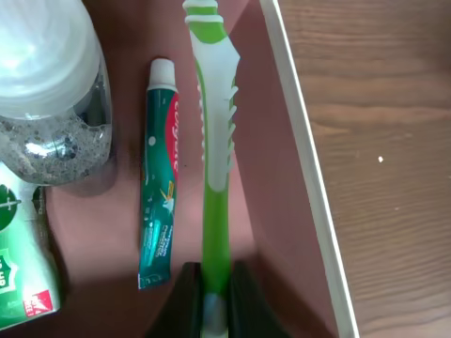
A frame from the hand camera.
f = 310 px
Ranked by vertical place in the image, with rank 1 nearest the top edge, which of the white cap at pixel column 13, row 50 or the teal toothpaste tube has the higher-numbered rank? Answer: the teal toothpaste tube
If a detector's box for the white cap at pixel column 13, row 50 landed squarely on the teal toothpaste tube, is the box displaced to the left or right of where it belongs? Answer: right
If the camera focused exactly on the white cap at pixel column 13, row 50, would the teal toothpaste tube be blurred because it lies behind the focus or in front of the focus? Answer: behind the focus
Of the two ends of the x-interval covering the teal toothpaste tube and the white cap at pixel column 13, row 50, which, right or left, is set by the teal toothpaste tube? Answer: right
